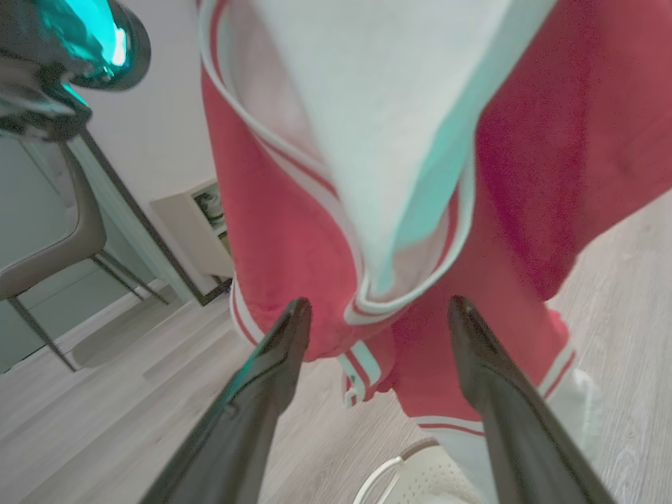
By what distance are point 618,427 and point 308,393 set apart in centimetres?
63.1

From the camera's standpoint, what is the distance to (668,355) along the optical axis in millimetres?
544

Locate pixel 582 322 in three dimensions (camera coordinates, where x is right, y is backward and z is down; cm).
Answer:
(52.5, -68.6, 15.2)

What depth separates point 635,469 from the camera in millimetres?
436

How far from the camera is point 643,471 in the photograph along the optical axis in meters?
0.430

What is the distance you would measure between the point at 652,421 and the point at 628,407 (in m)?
0.036

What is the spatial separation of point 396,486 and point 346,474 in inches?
8.05

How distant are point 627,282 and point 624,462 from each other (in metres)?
0.438

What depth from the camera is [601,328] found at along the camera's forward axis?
2.141 feet

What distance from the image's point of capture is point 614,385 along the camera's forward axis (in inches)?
21.53

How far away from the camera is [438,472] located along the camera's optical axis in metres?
0.462

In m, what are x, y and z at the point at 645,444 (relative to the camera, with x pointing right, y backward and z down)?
(0.454, -0.454, 0.285)

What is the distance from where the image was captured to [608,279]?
753 millimetres

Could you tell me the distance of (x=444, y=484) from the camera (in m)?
0.459

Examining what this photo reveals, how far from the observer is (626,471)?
440mm

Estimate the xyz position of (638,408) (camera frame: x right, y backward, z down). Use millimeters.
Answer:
(484, -498, 252)
